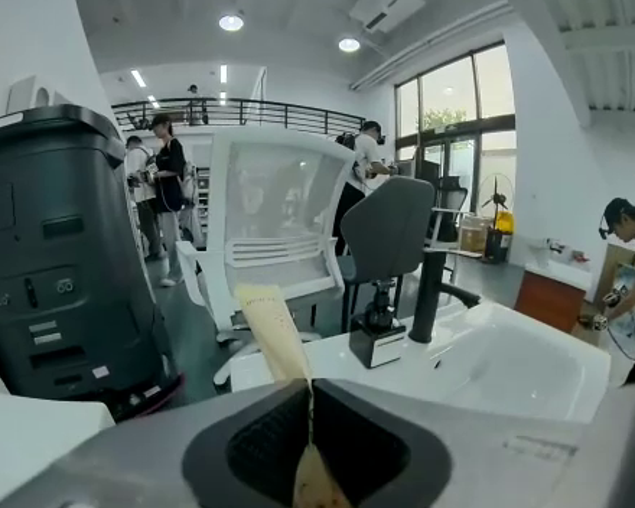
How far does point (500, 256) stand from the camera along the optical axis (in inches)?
118.73

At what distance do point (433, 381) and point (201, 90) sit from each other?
658.0 centimetres

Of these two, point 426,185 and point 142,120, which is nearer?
point 426,185

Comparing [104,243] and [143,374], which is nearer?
[104,243]

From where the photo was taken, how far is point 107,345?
44.7cm

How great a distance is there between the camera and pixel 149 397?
52.8cm

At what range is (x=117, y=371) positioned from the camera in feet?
1.513

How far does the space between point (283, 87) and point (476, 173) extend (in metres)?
4.834

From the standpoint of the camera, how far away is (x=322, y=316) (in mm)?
1371

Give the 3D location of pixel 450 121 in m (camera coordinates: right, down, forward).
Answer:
(2.772, -2.734, 3.803)

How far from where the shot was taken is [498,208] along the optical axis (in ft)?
9.770

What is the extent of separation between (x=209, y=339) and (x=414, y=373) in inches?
40.58

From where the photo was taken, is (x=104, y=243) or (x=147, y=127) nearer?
(x=104, y=243)

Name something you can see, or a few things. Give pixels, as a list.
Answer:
- tube (272, 334)

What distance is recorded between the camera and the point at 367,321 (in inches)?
12.56

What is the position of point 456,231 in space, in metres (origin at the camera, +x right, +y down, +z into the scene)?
(1.285, -0.216, 1.847)

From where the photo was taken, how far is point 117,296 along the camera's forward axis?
1.596 feet

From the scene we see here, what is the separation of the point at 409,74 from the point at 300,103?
277.0 cm
